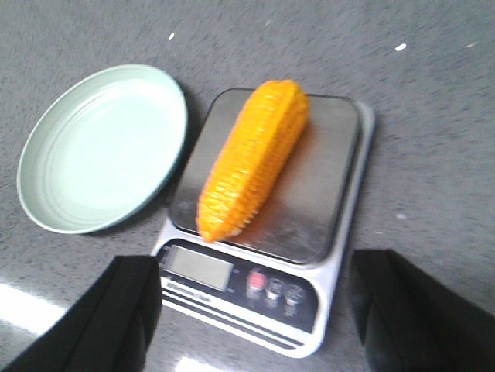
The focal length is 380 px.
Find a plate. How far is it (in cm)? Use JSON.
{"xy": [102, 150], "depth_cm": 41.8}
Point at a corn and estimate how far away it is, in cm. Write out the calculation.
Location: (272, 119)
Opposite edges: (208, 241), (292, 81)
Size in the image = sqrt((292 - 208)^2 + (241 - 81)^2) = 181 px
True size: about 13.4 cm
Depth = focal length * true size / size in the image = 380 * 13.4 / 181 = 28.1 cm
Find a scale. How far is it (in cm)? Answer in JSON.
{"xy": [261, 284], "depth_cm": 28.7}
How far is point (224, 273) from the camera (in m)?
0.299
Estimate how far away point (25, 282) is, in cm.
38.3
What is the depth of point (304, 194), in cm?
29.1
